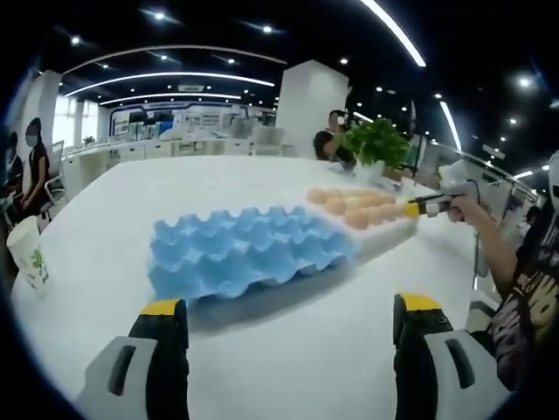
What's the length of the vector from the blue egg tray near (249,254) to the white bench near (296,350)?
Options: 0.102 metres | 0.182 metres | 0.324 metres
0.102 metres
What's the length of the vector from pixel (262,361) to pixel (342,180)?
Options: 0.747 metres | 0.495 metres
0.747 metres
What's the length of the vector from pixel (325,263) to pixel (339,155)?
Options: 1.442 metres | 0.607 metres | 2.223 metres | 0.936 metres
0.936 metres
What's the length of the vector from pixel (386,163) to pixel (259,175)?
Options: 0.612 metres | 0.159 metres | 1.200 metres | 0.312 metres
0.612 metres
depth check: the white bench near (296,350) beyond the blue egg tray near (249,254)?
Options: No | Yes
No
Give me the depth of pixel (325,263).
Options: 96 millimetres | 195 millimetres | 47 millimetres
195 millimetres
